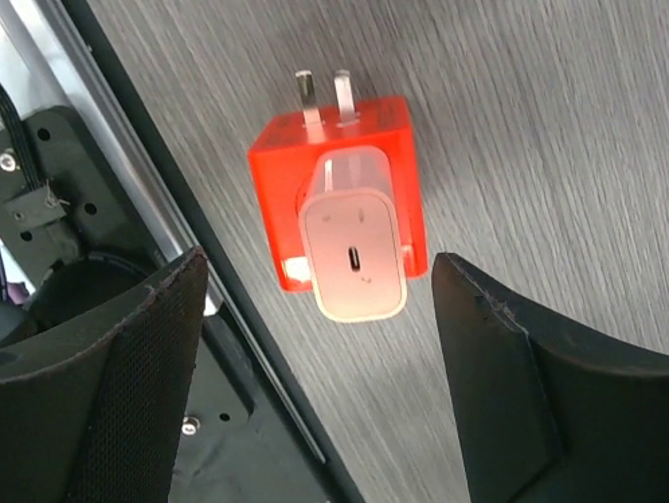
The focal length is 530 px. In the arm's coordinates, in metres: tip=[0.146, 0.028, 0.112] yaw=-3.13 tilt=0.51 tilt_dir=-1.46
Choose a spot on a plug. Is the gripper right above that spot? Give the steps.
Plug: pixel (335, 167)
Where the gripper would land: (323, 266)
Error right in the image: about 0.002 m
Error up in the image: about 0.023 m
Image right, in the arm's axes = (cos(yaw), sin(yaw)) = (cos(-3.13), sin(-3.13)) = (-1.000, -0.012)
Image up, in the arm's axes = (-sin(yaw), cos(yaw)) = (0.012, -1.000)
Move = error right * image right + error up * image up = 0.002 * (-1.000, -0.012) + 0.023 * (0.012, -1.000) = (-0.002, -0.023) m
Goal = tip + move = (0.146, 0.028) + (-0.002, -0.023) = (0.144, 0.005) m
Distance to move = sqrt((-0.002)^2 + (-0.023)^2) = 0.023 m
Lined up (within 0.02 m)? 0.023 >= 0.02, so no
